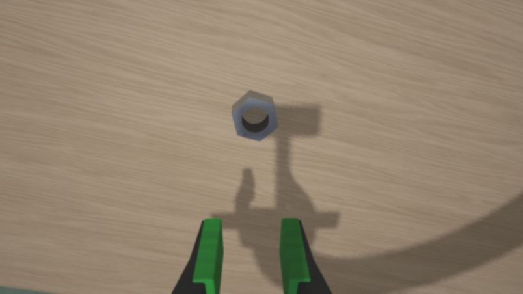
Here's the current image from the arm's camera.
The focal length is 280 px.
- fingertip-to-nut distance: 14 cm
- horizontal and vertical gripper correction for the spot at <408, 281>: Right 22 cm, down 25 cm
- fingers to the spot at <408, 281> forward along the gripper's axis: 14 cm
